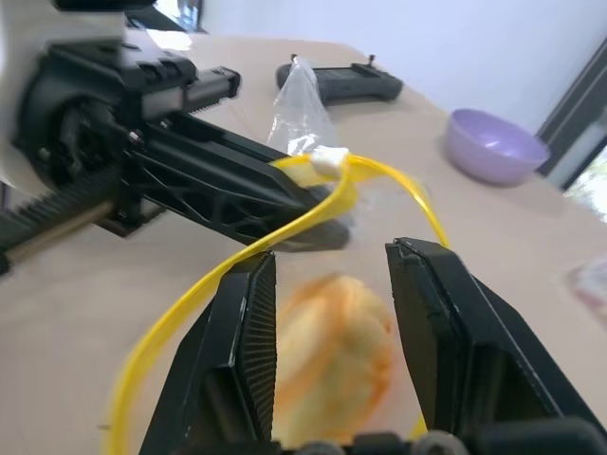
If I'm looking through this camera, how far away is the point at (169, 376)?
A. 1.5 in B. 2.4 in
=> B. 2.4 in
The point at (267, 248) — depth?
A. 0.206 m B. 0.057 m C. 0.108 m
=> C. 0.108 m
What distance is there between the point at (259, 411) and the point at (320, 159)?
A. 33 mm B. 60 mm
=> B. 60 mm
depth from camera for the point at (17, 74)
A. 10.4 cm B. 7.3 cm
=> A. 10.4 cm
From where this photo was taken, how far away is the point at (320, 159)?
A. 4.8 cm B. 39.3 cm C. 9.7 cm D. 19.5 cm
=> C. 9.7 cm
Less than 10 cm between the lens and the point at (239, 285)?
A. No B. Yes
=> B. Yes
